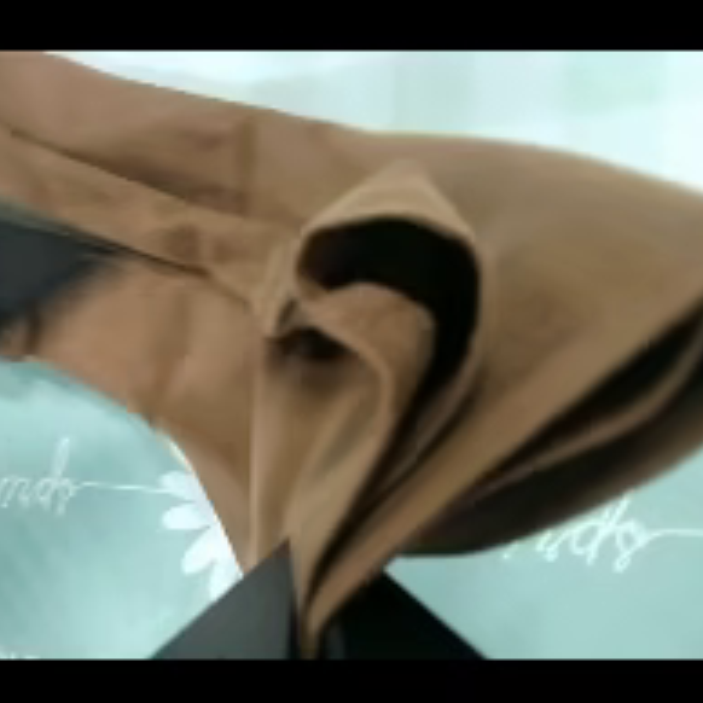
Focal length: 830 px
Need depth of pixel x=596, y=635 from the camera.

The depth is 14.1 inches.

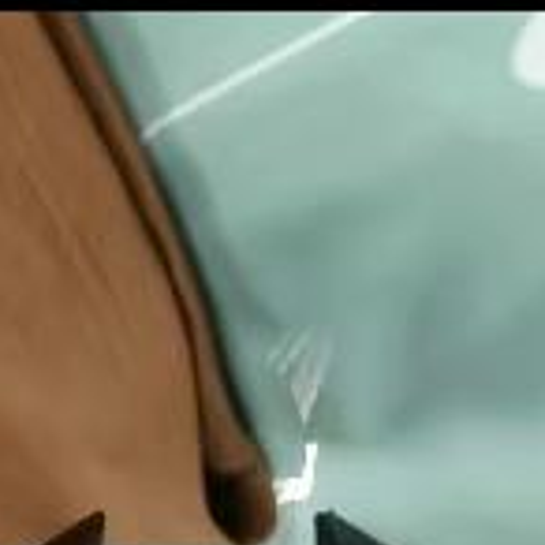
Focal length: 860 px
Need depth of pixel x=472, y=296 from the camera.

The depth is 6.3 inches.

